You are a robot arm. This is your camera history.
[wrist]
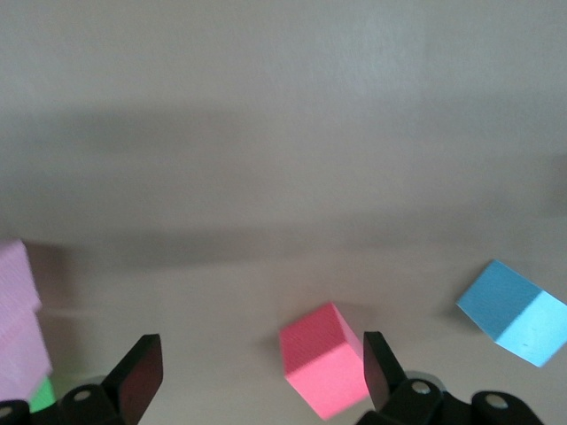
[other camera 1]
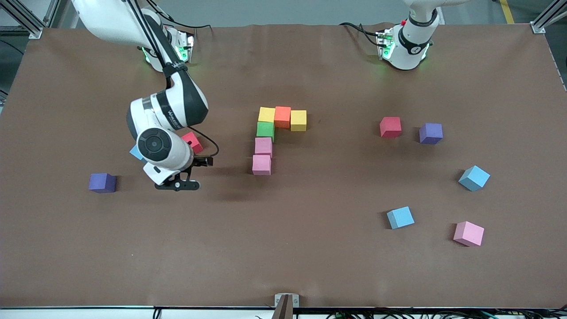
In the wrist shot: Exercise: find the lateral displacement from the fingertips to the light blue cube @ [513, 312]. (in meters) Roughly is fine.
0.21 meters to the right
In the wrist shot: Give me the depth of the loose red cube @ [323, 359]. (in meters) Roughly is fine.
0.28 meters
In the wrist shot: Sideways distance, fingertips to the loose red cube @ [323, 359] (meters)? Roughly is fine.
0.04 meters to the right
